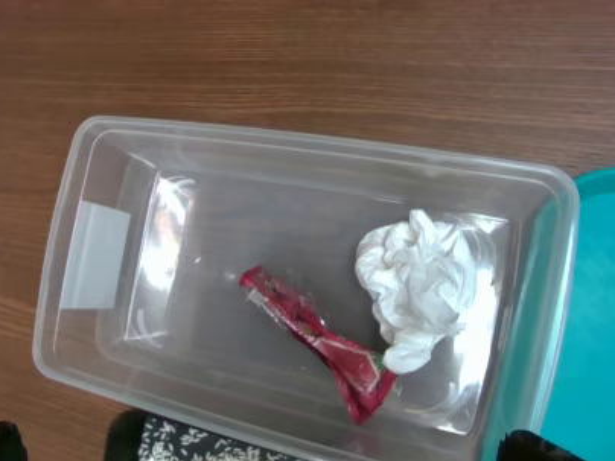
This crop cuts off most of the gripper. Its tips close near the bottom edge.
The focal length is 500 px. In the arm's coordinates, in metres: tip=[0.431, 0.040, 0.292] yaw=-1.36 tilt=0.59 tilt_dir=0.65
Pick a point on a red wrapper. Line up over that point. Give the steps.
Red wrapper: pixel (364, 381)
Where the gripper would land: (365, 349)
Gap right in the image ≈ -0.001 m
Gap up in the image ≈ -0.022 m
Image right, in the arm's axes = (cos(yaw), sin(yaw)) = (cos(-1.36), sin(-1.36)) = (0.209, -0.978)
Image up, in the arm's axes = (-sin(yaw), cos(yaw)) = (0.978, 0.209)
Move = gap right × image right + gap up × image up = -0.001 × (0.209, -0.978) + (-0.022) × (0.978, 0.209) = (-0.022, -0.004) m
Target = tip + move = (0.431, 0.040) + (-0.022, -0.004) = (0.409, 0.036) m
Length of the move = √((-0.022)² + (-0.004)²) = 0.022 m
Lined up before moving (within 0.02 m)? 0.022 ≥ 0.02, so no
